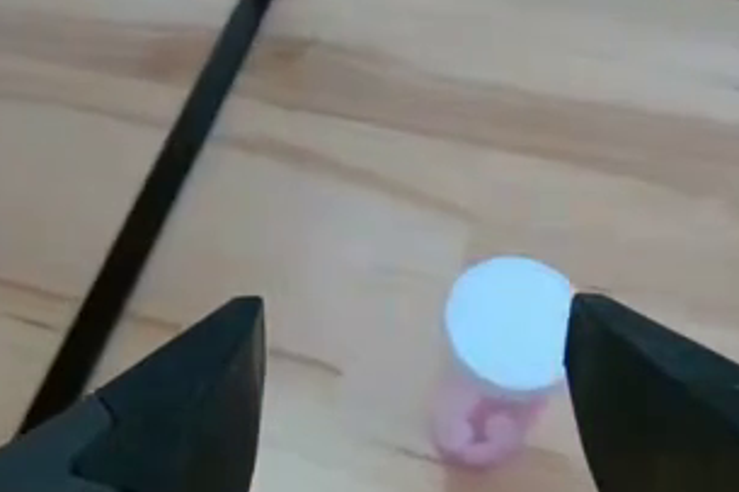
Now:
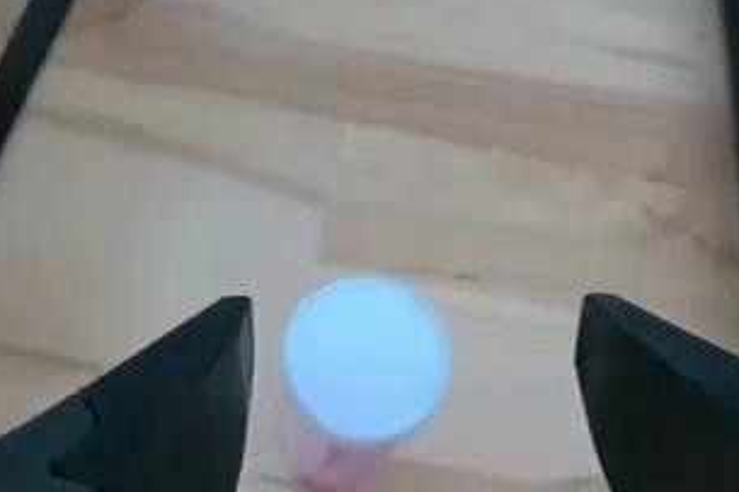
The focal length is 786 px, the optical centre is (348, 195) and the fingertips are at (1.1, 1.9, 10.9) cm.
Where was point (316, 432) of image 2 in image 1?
[464, 414]
